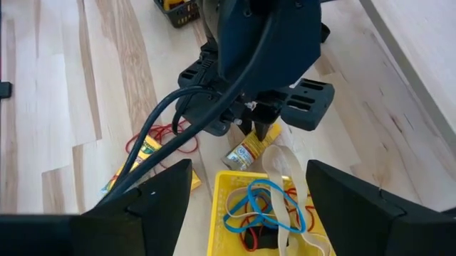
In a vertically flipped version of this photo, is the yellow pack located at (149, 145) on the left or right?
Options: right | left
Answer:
left
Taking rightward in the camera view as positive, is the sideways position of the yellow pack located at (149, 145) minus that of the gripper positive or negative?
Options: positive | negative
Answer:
negative
